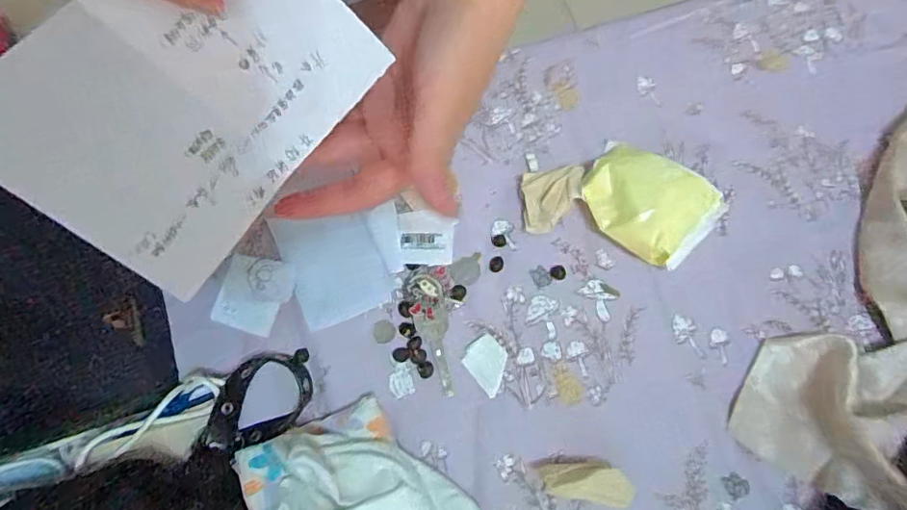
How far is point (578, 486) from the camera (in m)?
0.392
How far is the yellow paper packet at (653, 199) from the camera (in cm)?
45.5
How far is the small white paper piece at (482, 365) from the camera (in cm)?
43.8
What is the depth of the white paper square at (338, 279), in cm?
45.3
